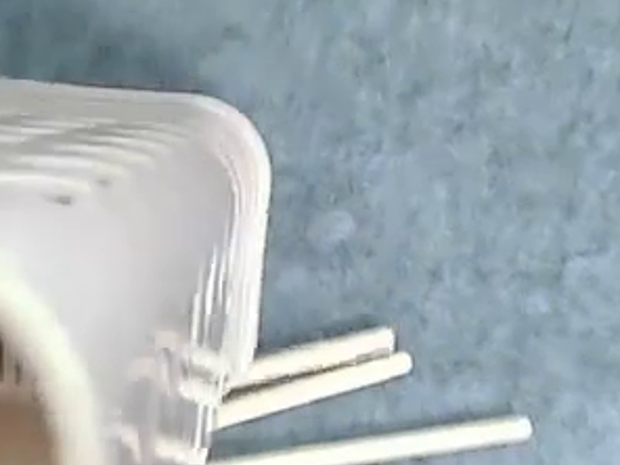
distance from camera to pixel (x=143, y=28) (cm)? ~23.9 centimetres
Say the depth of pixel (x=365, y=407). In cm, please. ~24.0 centimetres
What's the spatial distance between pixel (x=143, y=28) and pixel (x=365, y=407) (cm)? ~11.1 centimetres
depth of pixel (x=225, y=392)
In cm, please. ~23.5 centimetres
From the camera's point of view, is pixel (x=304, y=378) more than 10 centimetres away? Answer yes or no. yes
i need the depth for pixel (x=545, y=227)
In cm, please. ~24.5 centimetres
